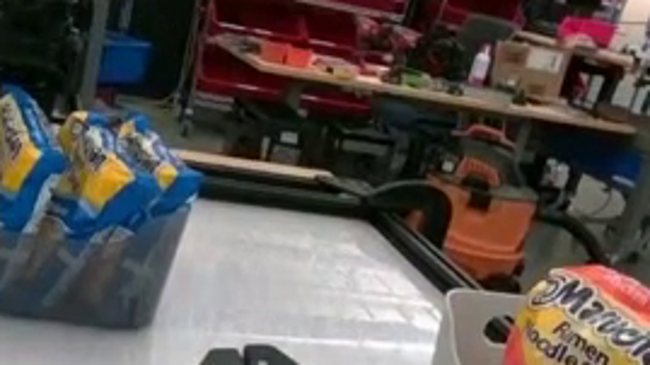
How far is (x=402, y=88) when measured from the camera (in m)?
3.243

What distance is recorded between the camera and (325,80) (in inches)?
121.04

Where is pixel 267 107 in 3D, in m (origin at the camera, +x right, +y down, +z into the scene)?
(-0.262, -0.316, 3.373)

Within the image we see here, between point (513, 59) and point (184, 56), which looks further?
point (184, 56)

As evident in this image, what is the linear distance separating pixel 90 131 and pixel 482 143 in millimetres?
2852

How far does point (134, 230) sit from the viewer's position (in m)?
0.443

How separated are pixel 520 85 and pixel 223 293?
3374 millimetres

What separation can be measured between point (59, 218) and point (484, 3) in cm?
469.1

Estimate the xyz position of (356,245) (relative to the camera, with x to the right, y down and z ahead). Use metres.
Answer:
(0.025, 0.058, 0.734)

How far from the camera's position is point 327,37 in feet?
15.238

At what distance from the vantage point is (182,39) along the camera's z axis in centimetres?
453.7

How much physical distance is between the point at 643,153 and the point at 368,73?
1245 mm

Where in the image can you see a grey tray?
(18, 264)

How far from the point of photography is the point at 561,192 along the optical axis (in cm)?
406.4

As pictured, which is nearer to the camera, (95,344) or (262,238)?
(95,344)

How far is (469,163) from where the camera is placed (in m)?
3.124

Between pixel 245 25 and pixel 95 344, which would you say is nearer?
pixel 95 344

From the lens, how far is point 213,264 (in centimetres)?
60.0
